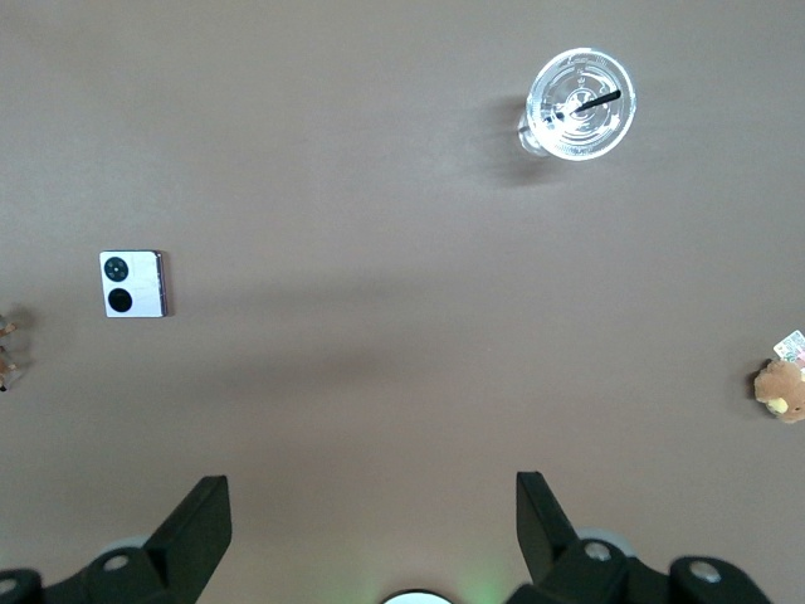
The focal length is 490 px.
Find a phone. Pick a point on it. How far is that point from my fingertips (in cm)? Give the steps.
Where the fingertips would meet: at (373, 481), depth ≈ 16.4 cm
Phone: at (132, 279), depth ≈ 61.1 cm
Forward = object depth - fingertip depth = 61.1 - 16.4 = 44.7 cm
Right of the fingertips ≈ -33.4 cm
Down from the fingertips ≈ -9.0 cm
Total distance = √(forward² + right² + down²) = √(44.7² + (-33.4)² + (-9.0)²) = 56.5 cm
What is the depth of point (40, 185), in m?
0.61
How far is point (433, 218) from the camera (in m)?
0.60
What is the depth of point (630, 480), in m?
0.66
